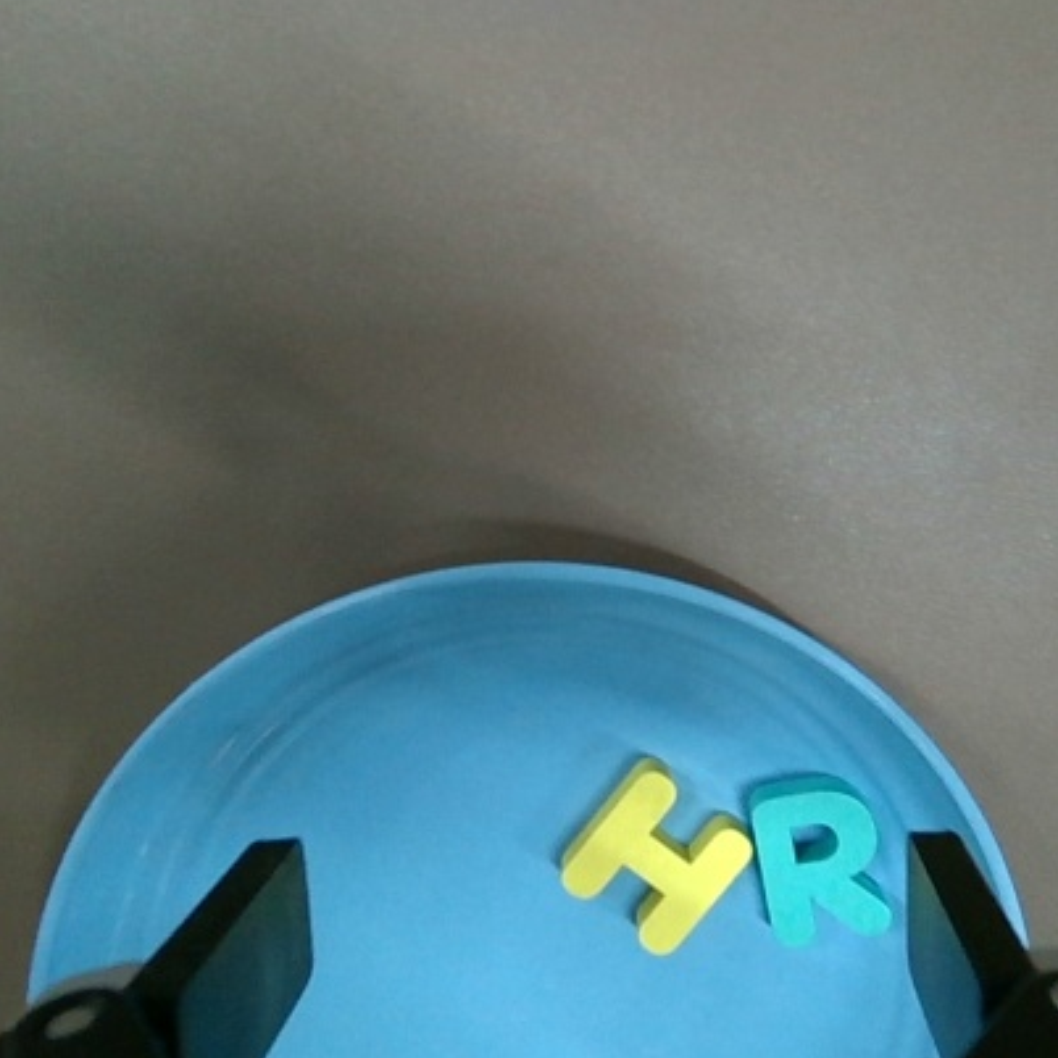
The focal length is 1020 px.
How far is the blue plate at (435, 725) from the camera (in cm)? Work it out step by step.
Physical size ≈ 17.2 cm
Edge pixels: (77, 834), (990, 834)
Apparent size = 990 - 77 = 913 px
Distance = focal length × physical size / apparent size = 1020 × 17.2 / 913 = 19.2 cm
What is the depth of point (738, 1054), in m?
0.223
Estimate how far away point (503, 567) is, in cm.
18.6
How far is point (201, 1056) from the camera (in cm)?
11.4
